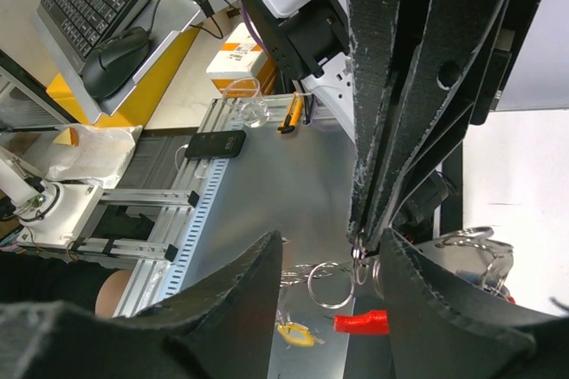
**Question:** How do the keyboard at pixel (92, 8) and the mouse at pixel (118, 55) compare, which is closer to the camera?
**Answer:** The mouse

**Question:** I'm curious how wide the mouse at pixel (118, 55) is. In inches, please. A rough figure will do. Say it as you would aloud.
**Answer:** Two inches

